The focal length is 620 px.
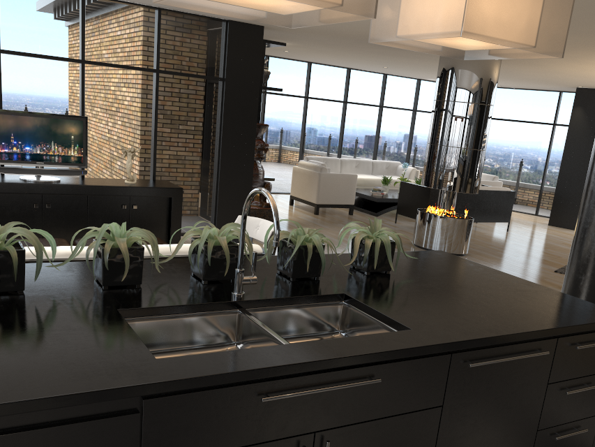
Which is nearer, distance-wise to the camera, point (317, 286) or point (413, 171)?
point (317, 286)

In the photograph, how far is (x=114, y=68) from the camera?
7479mm

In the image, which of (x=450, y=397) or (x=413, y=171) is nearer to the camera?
(x=450, y=397)

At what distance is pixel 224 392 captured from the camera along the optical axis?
159 centimetres

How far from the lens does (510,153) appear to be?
14.4m

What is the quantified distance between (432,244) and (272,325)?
268 inches

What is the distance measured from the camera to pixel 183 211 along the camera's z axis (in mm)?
8230

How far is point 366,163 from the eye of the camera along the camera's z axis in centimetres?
1394

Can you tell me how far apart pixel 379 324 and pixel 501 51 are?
4.35ft

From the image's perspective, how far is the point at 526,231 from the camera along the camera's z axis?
456 inches

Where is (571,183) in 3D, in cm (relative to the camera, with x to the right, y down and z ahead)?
(550, -80, 1236)

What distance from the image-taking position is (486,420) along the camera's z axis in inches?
84.9

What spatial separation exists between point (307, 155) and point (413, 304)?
11.3 meters

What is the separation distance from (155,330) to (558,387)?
154 centimetres

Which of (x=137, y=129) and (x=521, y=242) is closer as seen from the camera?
(x=137, y=129)

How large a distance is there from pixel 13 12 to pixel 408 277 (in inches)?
234

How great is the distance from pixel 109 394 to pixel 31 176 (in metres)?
6.09

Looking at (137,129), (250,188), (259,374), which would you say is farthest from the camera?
(250,188)

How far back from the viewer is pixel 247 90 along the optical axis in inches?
324

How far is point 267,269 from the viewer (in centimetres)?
268

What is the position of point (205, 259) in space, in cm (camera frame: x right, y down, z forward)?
(-35, 14, 237)

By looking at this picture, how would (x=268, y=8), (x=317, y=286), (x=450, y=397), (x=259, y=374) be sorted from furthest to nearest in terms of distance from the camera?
(x=317, y=286) > (x=268, y=8) > (x=450, y=397) > (x=259, y=374)

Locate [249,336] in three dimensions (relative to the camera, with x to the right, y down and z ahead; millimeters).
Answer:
(-169, 394, 2133)
